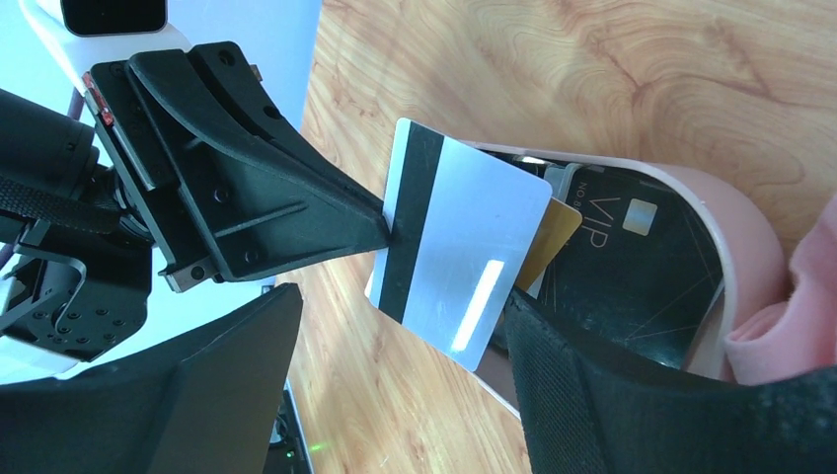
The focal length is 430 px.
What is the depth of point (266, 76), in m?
0.548
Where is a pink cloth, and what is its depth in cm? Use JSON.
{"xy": [783, 345], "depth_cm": 9.0}
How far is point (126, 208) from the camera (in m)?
0.212
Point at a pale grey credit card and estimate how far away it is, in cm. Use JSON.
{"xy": [466, 202], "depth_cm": 13.3}
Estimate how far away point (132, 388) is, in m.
0.061
